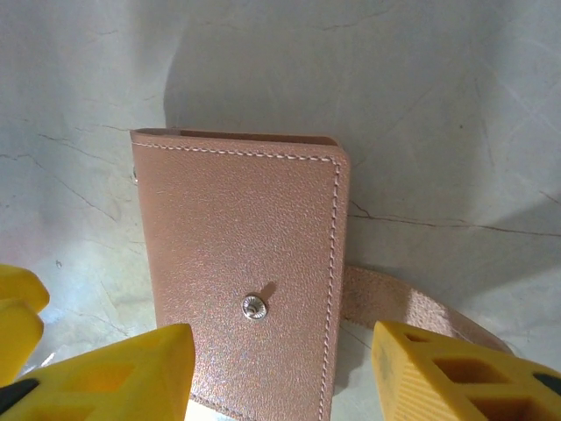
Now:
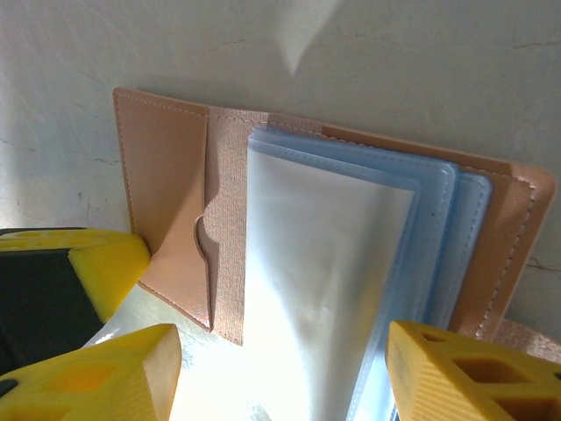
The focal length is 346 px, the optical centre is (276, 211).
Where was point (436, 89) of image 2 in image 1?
[273, 67]
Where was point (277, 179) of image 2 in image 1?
[148, 155]
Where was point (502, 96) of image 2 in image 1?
[321, 71]
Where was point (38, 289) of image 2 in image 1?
out of view
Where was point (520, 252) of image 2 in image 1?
[353, 205]
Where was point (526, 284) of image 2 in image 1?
[363, 234]
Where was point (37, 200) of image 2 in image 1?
out of view
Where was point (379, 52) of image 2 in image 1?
[226, 37]
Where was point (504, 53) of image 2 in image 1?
[317, 34]
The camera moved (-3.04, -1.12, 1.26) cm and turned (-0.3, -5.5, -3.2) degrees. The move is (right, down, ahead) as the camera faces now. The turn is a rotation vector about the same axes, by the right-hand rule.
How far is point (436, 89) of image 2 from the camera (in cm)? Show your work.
Same point in image 1: (273, 67)
Lens distortion: small
Corrected for the turn = (273, 67) rotated by (0.3, 5.5, 3.2) degrees = (314, 65)
Disparity in x = 314 - 436 = -122 px
Pixels from centre = 314 - 276 = 38 px
Depth = (focal length × move right - pixels from centre × move ahead) / disparity = (346 × (-3.04) - 38 × 1.26) / (-122) = (-1051.84 - 47.88) / (-122) = -1099.72 / (-122) = 9.0 cm
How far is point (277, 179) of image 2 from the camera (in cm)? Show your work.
Same point in image 1: (148, 155)
Lens distortion: small
Corrected for the turn = (148, 155) rotated by (0.3, 5.5, 3.2) degrees = (188, 149)
Disparity in x = 188 - 277 = -89 px
Pixels from centre = 188 - 276 = -88 px
Depth = (focal length × move right - pixels from centre × move ahead) / disparity = (346 × (-3.04) - (-88) × 1.26) / (-89) = (-1051.84 - (-110.88)) / (-89) = -940.96 / (-89) = 10.6 cm
